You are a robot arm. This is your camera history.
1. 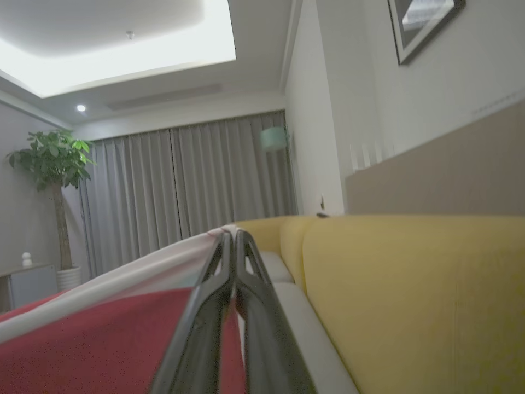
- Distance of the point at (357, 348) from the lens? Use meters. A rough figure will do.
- I'd say 0.6 m.
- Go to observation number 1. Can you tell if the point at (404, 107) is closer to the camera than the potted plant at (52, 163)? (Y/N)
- Y
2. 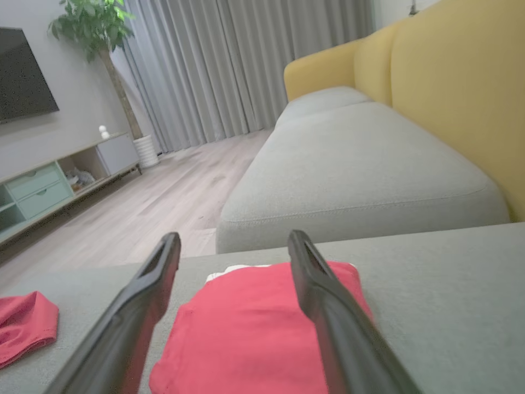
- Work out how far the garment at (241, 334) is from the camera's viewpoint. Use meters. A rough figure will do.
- Somewhere near 0.2 m.
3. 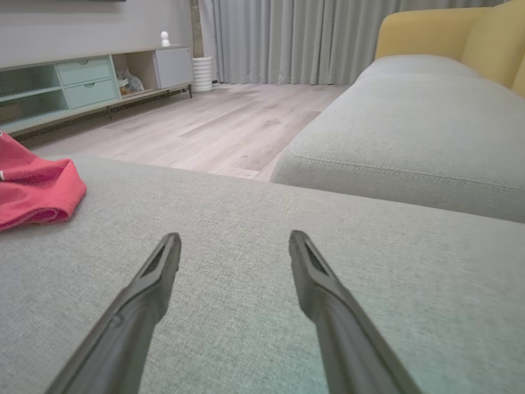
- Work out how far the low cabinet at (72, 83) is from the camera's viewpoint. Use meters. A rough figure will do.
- It's about 1.7 m away.
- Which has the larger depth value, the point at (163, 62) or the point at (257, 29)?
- The point at (257, 29) is more distant.
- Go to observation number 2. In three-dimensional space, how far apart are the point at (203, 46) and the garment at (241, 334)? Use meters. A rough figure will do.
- Approximately 3.8 m.
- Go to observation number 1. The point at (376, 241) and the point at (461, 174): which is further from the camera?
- The point at (461, 174) lies farther out.
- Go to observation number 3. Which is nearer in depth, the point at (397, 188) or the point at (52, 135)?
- the point at (397, 188)
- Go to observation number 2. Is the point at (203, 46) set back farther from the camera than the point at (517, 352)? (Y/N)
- Y
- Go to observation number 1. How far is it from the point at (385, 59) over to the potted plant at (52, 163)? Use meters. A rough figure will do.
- Best guess: 3.2 m.
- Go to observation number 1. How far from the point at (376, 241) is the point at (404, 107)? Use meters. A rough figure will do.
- About 1.1 m.
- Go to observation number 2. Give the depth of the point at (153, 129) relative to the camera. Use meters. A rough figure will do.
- Close to 3.9 m.
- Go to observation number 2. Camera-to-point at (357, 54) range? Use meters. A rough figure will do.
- Maybe 2.2 m.
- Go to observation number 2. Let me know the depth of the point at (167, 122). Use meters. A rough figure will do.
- That's 3.8 m.
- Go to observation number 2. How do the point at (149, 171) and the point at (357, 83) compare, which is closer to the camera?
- The point at (357, 83), by the look of it.
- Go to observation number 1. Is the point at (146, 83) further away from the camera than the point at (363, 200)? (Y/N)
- Y
